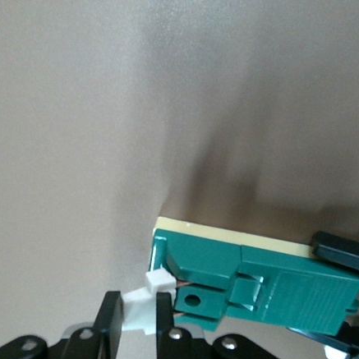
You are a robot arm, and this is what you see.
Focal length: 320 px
gripper has to go left to reach the load switch at x=278, y=288?
no
Estimate how far from the lens the load switch at x=278, y=288 is. [millimeters] Roughly is fine. Number only.
179
